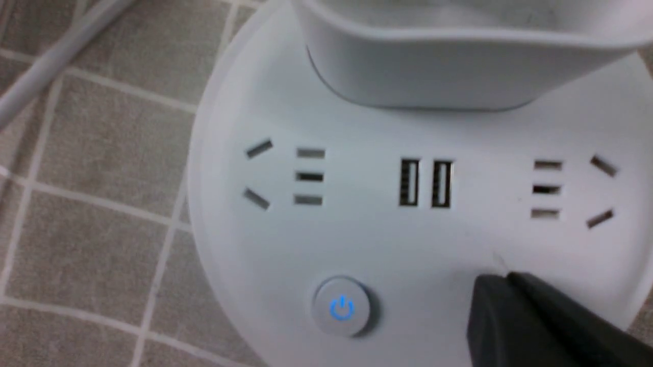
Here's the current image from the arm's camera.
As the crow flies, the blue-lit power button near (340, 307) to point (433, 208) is 4 cm.
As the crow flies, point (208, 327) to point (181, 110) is 7 cm.
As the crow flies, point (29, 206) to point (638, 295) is 19 cm.
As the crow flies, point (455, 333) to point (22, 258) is 14 cm.
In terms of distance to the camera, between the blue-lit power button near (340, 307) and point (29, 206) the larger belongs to point (29, 206).
